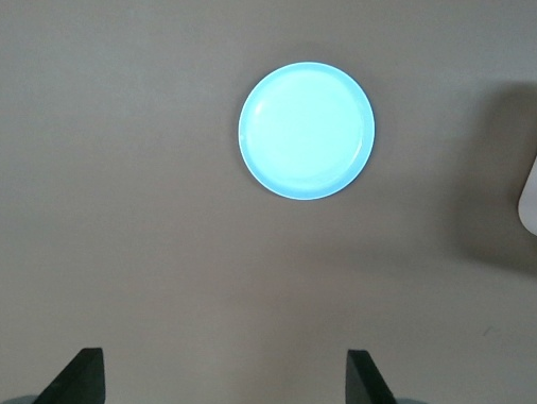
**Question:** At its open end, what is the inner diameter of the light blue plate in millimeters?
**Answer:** 174

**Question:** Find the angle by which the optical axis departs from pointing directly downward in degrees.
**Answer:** 10

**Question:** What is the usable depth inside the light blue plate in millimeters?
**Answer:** 11

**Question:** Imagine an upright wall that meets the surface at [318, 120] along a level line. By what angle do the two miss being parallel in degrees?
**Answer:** 89

